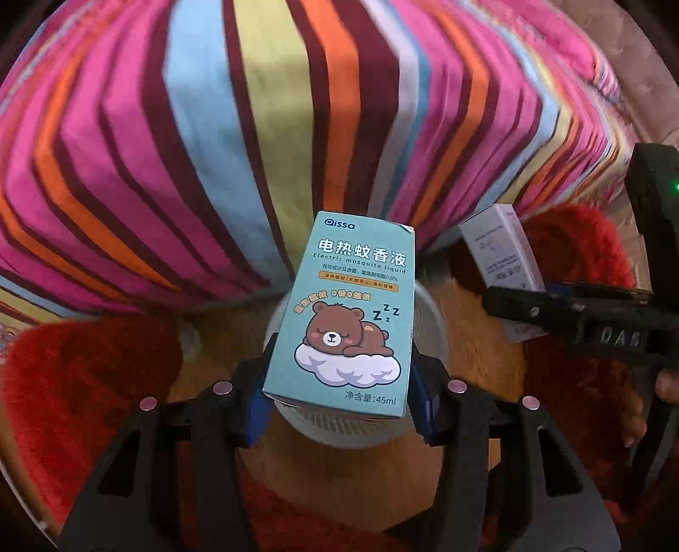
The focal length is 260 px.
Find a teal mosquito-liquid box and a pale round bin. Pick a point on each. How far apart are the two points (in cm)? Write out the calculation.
Teal mosquito-liquid box: pixel (340, 355), depth: about 8.3 cm
Pale round bin: pixel (333, 430), depth: about 30.7 cm
Offset in the image plane: about 18.2 cm
Depth offset = 30.7 - 8.3 = 22.4 cm
Total distance = sqrt(offset in the image plane^2 + depth offset^2) = sqrt(18.2^2 + 22.4^2) = 28.9 cm
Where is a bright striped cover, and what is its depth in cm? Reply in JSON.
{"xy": [175, 142], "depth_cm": 9.8}
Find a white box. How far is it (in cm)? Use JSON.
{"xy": [498, 246], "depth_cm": 13.1}
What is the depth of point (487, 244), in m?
0.136
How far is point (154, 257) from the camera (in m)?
0.171
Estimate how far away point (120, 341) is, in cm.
18.8
